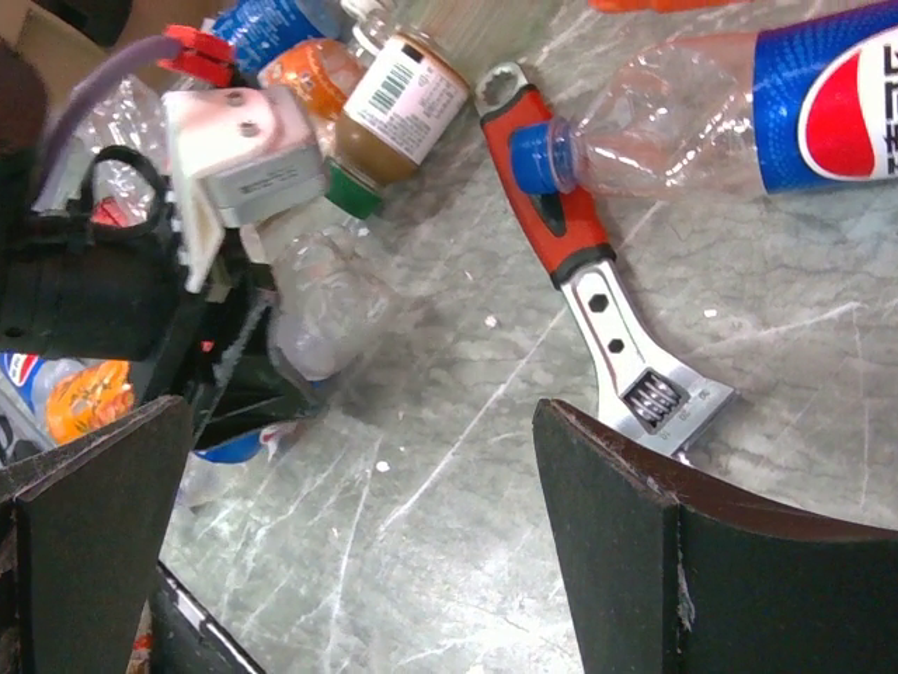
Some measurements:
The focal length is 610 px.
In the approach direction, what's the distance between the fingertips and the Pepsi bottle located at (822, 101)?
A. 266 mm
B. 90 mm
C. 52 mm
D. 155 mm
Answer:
B.
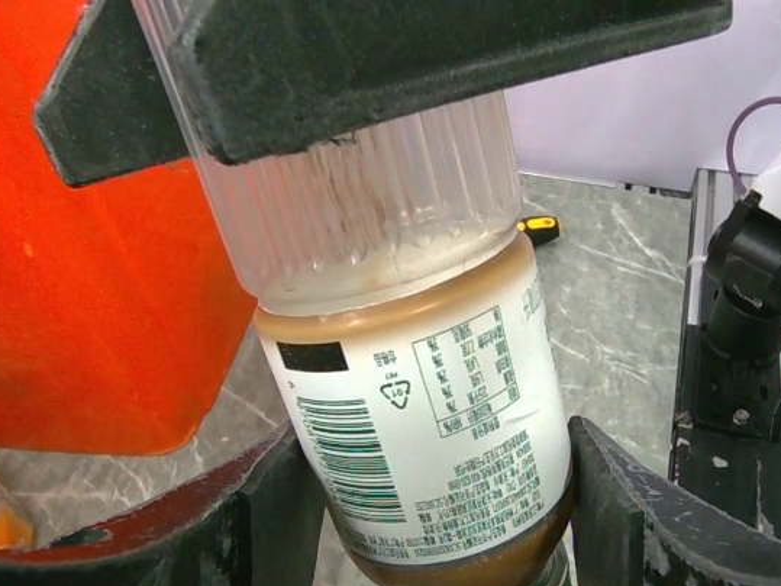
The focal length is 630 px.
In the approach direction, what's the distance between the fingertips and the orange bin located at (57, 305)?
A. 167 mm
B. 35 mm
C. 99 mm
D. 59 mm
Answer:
A.
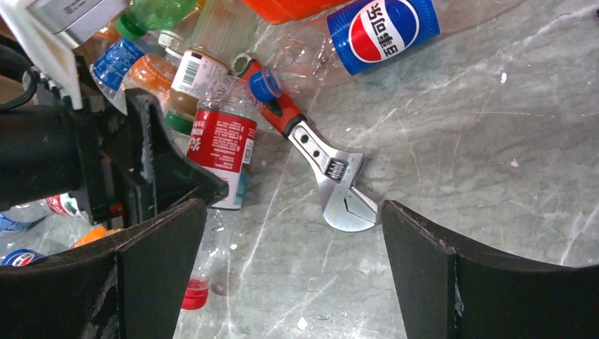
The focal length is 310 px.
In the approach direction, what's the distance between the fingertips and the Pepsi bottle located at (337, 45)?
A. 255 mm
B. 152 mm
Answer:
B.
